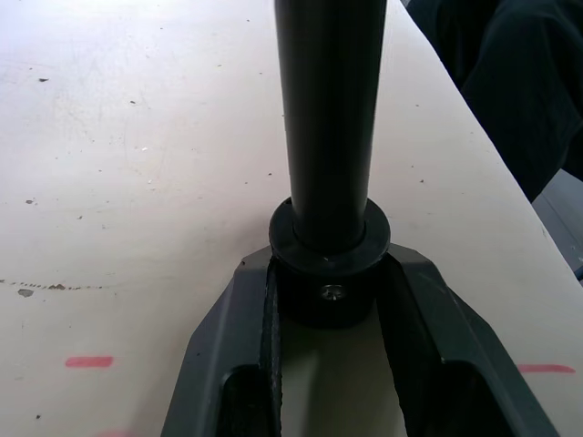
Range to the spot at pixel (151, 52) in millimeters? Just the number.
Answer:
210
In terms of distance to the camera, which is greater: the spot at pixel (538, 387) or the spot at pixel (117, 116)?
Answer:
spot at pixel (117, 116)
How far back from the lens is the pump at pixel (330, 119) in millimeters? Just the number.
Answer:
60
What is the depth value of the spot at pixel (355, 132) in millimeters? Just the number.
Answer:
62
